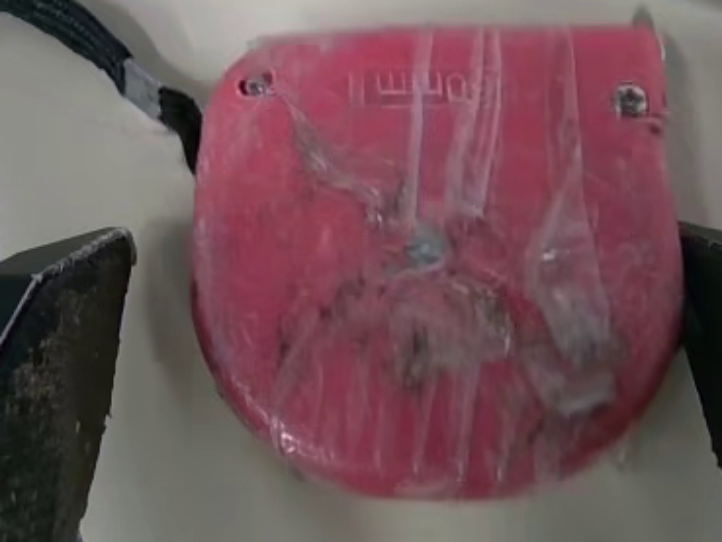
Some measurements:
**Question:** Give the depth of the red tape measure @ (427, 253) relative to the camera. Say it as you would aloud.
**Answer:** eighty-six millimetres

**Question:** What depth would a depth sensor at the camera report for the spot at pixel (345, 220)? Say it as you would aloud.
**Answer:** eighty-eight millimetres

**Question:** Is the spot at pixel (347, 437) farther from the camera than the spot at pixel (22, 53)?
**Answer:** no

